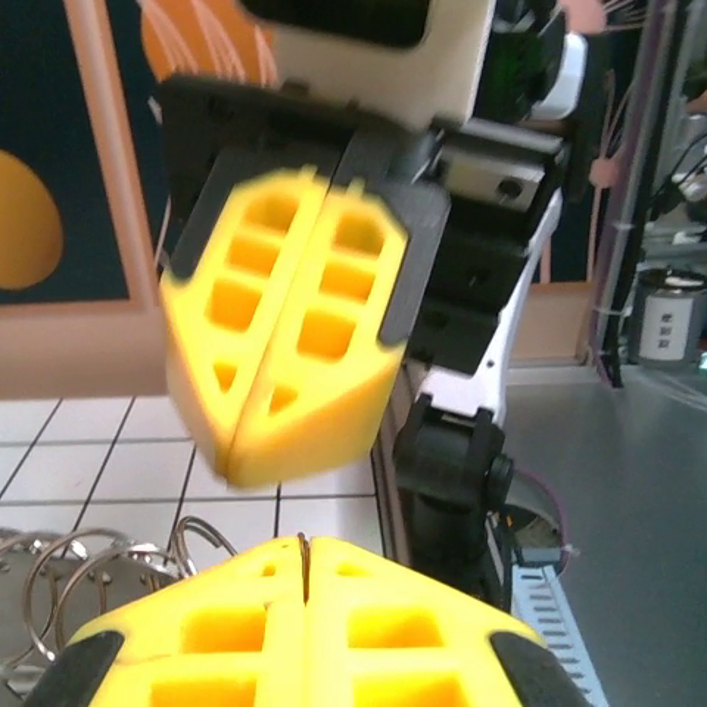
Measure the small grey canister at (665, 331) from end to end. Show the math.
True size ≈ 12.4 cm
Edge pixels: (660, 368), (676, 270)
Size in pixels = √((676 - 660)² + (368 - 270)²) = 99 px
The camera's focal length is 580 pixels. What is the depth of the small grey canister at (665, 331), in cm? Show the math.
Depth = focal length × true size / size in pixels = 580 × 12.4 / 99 = 72.6 cm
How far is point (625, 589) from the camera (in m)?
0.474
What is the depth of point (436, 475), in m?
0.435
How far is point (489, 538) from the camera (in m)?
0.523
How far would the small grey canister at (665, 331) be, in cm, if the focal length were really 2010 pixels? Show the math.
Depth = focal length × true size / size in pixels = 2010 × 12.4 / 99 = 251.8 cm
